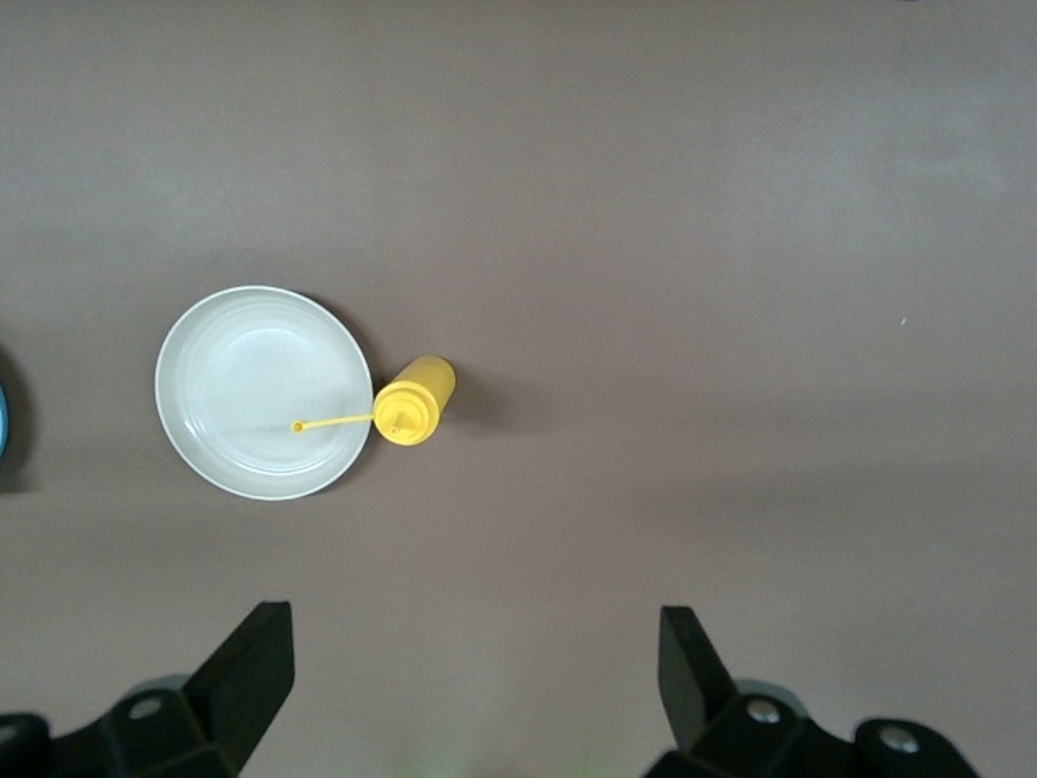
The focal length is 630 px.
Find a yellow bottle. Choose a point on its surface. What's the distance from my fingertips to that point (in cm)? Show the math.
Where the fingertips would meet: at (480, 620), depth ≈ 16.4 cm
Yellow bottle: at (409, 406), depth ≈ 43.9 cm
Ahead = object depth - fingertip depth = 43.9 - 16.4 = 27.5 cm
Right of the fingertips ≈ -6.8 cm
Down from the fingertips ≈ -5.0 cm
Straight-line distance = √(ahead² + right² + down²) = √(27.5² + (-6.8)² + (-5.0)²) = 28.8 cm
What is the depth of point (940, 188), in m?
0.55
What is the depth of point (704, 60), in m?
0.53
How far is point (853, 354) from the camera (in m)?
0.58
